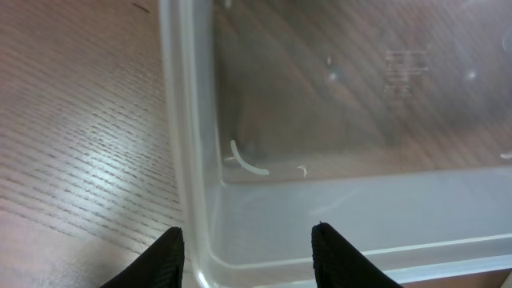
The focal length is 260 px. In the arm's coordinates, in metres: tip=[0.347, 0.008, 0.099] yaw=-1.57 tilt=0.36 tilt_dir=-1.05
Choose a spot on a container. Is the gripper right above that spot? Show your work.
Container: at (340, 97)
Where the gripper would land: (211, 149)
Gap right in the image ~ 0.108 m
Gap up in the image ~ 0.037 m
Image right, in the arm's axes = (cos(yaw), sin(yaw)) = (cos(-1.57), sin(-1.57)) = (0.001, -1.000)
Image up, in the arm's axes = (-sin(yaw), cos(yaw)) = (1.000, 0.001)
Move = gap right * image right + gap up * image up = 0.108 * (0.001, -1.000) + 0.037 * (1.000, 0.001) = (0.037, -0.108) m
Goal = tip + move = (0.347, 0.008) + (0.037, -0.108) = (0.384, -0.100) m
Length of the move = sqrt(0.037**2 + (-0.108)**2) = 0.114 m
Lined up (within 0.02 m)? 0.114 >= 0.02, so no
